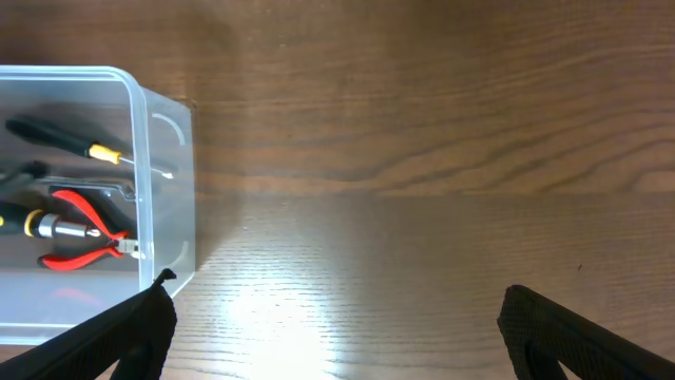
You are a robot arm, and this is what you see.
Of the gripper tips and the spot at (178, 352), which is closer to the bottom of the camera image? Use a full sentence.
The spot at (178, 352) is nearer the bottom of the camera image than the gripper tips.
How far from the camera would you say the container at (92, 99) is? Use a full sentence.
The container sits 31.3 cm from the camera.
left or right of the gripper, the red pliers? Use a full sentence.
In the photo, the red pliers are found to the left of the gripper.
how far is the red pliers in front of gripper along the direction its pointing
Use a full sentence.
For the fingertips to be even with the red pliers, the arm must advance 19.2 cm.
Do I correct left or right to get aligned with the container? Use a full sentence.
In the photo, the container is found to the left of the gripper.
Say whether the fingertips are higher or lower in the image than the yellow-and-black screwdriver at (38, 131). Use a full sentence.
The fingertips are lower in the image.
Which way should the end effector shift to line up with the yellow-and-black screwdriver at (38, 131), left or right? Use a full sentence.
The lateral correction needed for the yellow-and-black screwdriver at (38, 131) is to the left.
